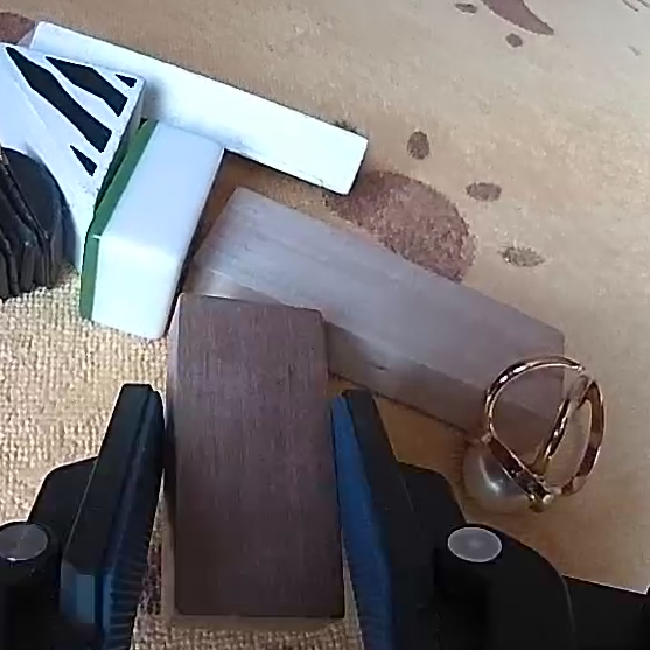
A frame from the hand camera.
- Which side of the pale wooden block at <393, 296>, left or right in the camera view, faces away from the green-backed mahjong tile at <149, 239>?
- Right
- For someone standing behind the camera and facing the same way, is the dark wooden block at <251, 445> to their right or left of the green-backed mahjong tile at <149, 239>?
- Right
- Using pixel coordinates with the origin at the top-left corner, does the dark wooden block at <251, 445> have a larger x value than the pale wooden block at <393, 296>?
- No
